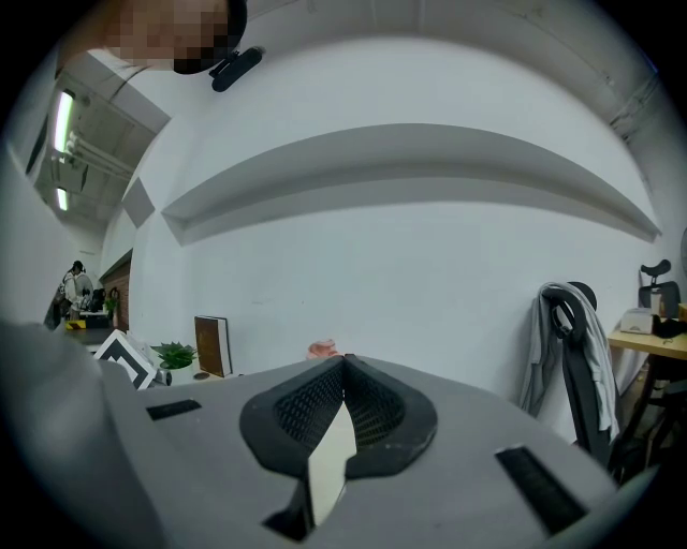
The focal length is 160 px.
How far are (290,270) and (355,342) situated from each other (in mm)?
287

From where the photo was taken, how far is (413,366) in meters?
0.386

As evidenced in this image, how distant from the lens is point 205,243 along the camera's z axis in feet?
1.924

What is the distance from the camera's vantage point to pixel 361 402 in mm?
82

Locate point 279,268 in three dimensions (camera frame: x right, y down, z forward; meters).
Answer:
(-0.205, -0.021, 0.493)

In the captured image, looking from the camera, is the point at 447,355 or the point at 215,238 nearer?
the point at 447,355

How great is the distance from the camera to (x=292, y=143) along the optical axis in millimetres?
357

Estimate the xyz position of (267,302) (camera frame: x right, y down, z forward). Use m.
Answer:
(-0.246, 0.090, 0.490)

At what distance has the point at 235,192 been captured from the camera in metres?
0.528

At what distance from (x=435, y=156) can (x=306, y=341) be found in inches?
27.19

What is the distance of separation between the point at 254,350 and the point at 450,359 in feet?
1.986

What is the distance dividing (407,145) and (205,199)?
0.785 m

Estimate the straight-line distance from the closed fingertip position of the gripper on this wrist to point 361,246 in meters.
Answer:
0.373

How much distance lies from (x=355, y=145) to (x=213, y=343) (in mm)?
796

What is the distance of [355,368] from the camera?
9.1 cm

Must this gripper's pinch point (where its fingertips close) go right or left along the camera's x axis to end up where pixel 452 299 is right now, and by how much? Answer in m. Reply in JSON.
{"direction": "right", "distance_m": 0.297}

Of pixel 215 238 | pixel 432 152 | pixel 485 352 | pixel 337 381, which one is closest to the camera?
pixel 337 381

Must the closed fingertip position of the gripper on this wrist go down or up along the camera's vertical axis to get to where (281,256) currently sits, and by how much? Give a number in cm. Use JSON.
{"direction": "up", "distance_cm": 11.2}

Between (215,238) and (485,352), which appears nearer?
(485,352)

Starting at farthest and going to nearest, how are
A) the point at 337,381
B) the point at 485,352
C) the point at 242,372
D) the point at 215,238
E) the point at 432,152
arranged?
the point at 215,238 → the point at 242,372 → the point at 432,152 → the point at 485,352 → the point at 337,381

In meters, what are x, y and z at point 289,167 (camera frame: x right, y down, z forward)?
(-0.177, -0.347, 0.453)

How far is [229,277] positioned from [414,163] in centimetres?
76.3

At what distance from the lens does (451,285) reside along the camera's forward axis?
0.391m

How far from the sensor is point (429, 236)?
0.415 m

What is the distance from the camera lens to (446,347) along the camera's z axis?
375mm

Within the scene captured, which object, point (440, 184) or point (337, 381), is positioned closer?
point (337, 381)

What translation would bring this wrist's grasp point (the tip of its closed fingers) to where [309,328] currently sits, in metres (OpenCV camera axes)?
(-0.094, 0.103, 0.348)
